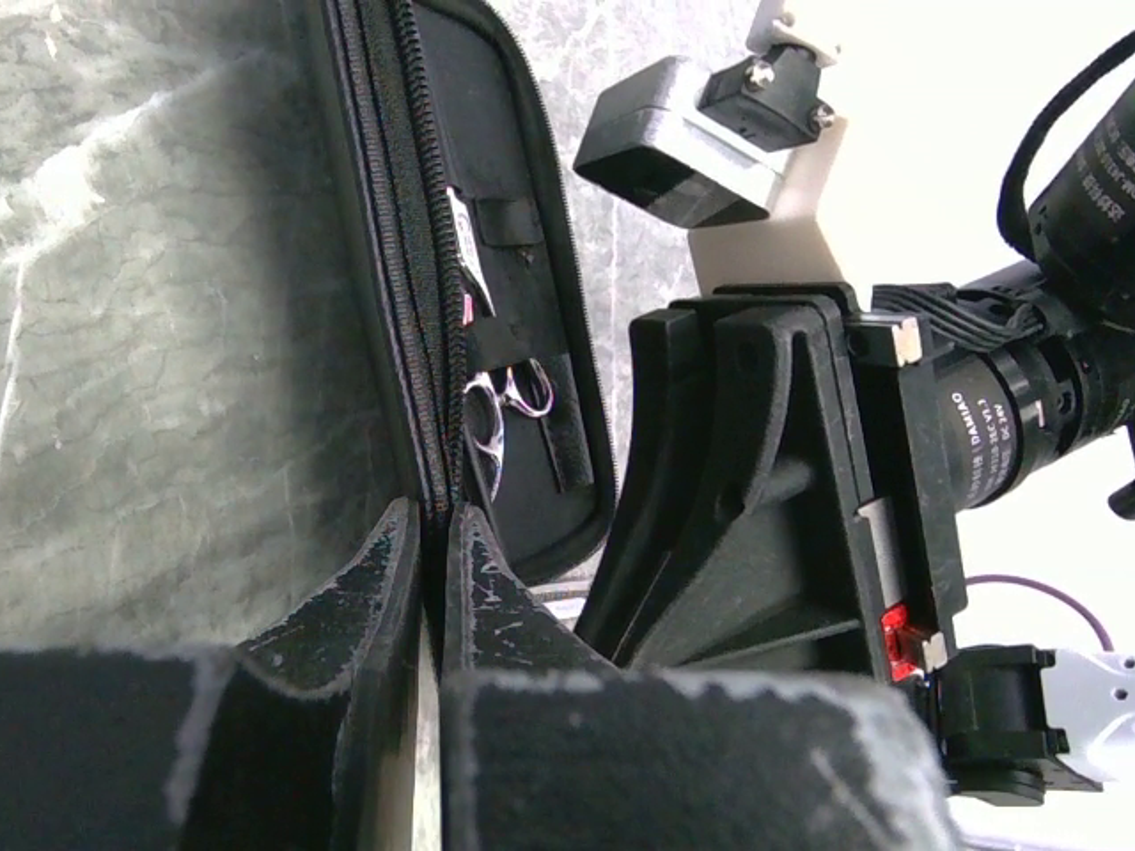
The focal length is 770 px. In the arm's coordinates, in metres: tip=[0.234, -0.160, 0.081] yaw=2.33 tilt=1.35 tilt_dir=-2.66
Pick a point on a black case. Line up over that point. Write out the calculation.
Black case: at (437, 124)
Going straight down, the gripper lands at: (227, 555)
Offset right in the picture ≈ 0.044 m
Offset up in the picture ≈ 0.148 m
Picture right, in the arm's axes = (cos(yaw), sin(yaw)) = (cos(2.33), sin(2.33)) = (-0.688, 0.725)
Picture up, in the arm's axes = (-sin(yaw), cos(yaw)) = (-0.725, -0.688)
Move = offset right * picture right + offset up * picture up = 0.044 * (-0.688, 0.725) + 0.148 * (-0.725, -0.688) = (-0.138, -0.070) m
Target = tip + move = (0.234, -0.160) + (-0.138, -0.070) = (0.096, -0.230) m
Distance to move = sqrt((-0.138)^2 + (-0.070)^2) = 0.155 m
Lined up already (within 0.02 m)? 0.155 >= 0.02, so no
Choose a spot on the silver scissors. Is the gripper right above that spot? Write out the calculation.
Silver scissors: at (522, 394)
Going straight down, the gripper lands at: (227, 555)
Offset right in the picture ≈ 0.109 m
Offset up in the picture ≈ 0.074 m
Picture right, in the arm's axes = (cos(yaw), sin(yaw)) = (cos(2.33), sin(2.33)) = (-0.688, 0.725)
Picture up, in the arm's axes = (-sin(yaw), cos(yaw)) = (-0.725, -0.688)
Move = offset right * picture right + offset up * picture up = 0.109 * (-0.688, 0.725) + 0.074 * (-0.725, -0.688) = (-0.129, 0.028) m
Target = tip + move = (0.234, -0.160) + (-0.129, 0.028) = (0.105, -0.132) m
Distance to move = sqrt((-0.129)^2 + 0.028^2) = 0.132 m
Lined up (within 0.02 m)? 0.132 >= 0.02, so no
